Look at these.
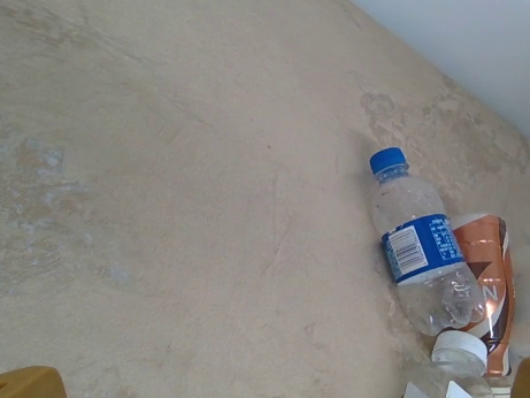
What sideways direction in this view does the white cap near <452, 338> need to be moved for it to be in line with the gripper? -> left
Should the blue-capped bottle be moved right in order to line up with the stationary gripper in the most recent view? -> no
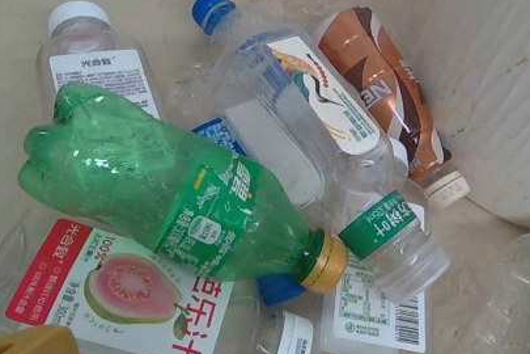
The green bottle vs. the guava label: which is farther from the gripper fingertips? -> the guava label
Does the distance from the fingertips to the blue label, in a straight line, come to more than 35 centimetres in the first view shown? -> no
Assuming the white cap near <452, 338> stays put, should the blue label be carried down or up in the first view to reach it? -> down
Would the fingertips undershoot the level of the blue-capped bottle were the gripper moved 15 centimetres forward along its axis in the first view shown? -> yes
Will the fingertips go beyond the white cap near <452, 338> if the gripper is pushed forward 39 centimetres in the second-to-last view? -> yes
